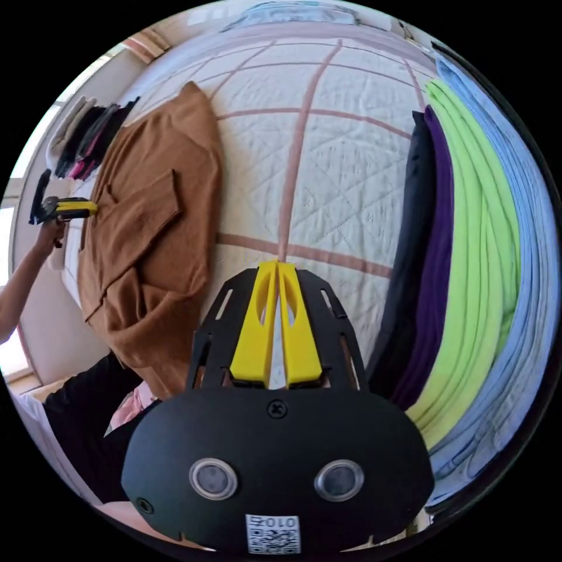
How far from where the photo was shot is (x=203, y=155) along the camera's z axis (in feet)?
0.480

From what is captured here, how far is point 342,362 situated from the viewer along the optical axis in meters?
0.062

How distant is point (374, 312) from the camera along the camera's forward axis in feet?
0.462

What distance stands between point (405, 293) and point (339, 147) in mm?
157

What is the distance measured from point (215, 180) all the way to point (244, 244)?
81 mm

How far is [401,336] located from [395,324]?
1.2 cm

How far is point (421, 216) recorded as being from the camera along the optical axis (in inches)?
4.08

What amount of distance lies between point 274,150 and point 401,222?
0.492ft

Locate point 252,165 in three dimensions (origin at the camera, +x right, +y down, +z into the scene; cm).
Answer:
(-3.0, -12.9, 14.6)

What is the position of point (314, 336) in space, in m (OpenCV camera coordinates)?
(0.016, 0.023, 0.073)

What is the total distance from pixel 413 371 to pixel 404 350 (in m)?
0.020

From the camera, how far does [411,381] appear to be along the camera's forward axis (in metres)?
0.094

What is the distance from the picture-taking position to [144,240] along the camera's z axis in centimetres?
16.4

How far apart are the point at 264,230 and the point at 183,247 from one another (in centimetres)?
9.2

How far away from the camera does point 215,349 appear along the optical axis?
6.6cm

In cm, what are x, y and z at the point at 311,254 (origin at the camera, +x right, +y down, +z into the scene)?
(2.8, -2.9, 14.6)

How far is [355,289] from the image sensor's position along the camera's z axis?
14.2cm

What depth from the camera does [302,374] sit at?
2.35 inches
